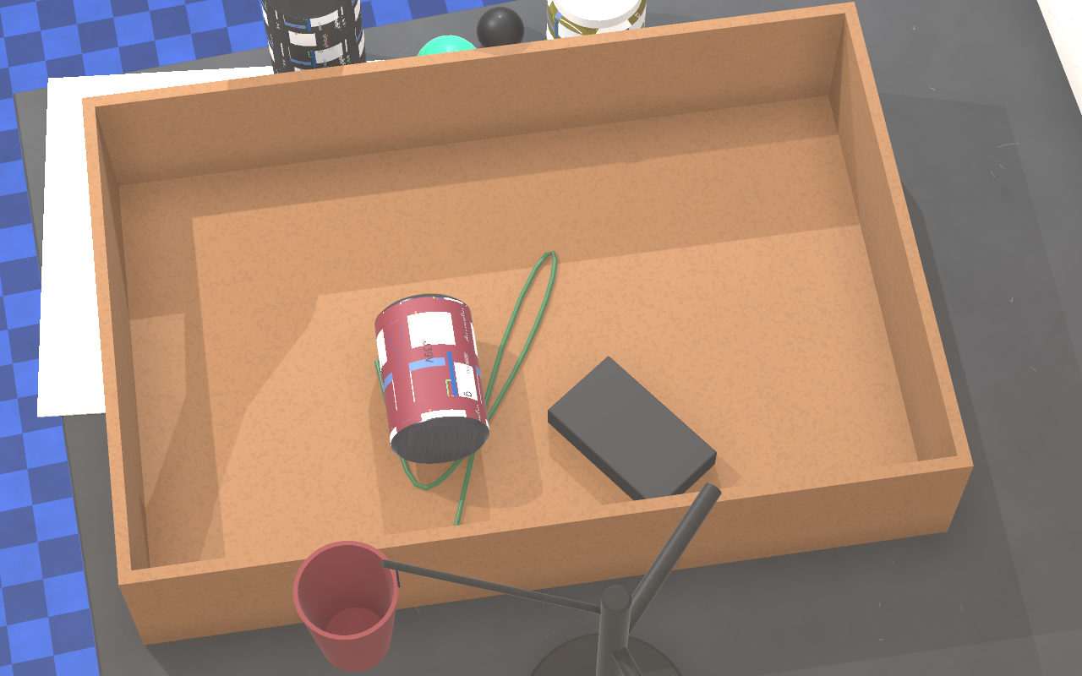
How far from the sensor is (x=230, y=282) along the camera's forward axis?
73.80 inches

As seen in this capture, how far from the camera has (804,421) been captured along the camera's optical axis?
5.975 ft

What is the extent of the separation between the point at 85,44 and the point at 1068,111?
4.815ft

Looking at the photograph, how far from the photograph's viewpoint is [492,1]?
3.04 meters

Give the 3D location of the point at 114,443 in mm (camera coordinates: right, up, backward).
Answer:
(-301, -74, -1682)

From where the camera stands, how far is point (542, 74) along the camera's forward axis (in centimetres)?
186.5

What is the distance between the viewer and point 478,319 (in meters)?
1.86

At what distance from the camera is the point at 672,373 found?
6.034 feet

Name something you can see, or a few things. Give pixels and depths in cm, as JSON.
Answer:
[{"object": "can", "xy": [431, 378], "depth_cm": 175.3}, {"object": "box", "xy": [631, 434], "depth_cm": 179.0}]

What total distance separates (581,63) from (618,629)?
52.2cm

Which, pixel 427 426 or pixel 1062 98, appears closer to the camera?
pixel 427 426

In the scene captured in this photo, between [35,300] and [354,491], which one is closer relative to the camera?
[354,491]

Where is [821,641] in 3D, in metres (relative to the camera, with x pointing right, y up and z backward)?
(0.205, -0.222, -1.745)

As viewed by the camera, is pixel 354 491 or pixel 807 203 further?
pixel 807 203

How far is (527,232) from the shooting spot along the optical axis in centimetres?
189.6

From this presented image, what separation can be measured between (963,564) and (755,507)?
0.630 ft

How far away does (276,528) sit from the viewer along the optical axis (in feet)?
5.84

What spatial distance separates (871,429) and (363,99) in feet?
1.54
